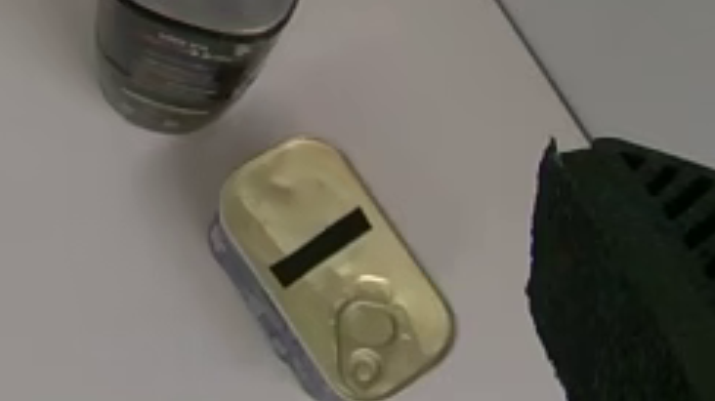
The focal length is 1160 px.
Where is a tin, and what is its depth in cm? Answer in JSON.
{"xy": [300, 235], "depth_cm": 43.1}
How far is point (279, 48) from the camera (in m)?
0.507
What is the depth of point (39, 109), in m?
0.479
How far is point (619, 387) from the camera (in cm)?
9.3
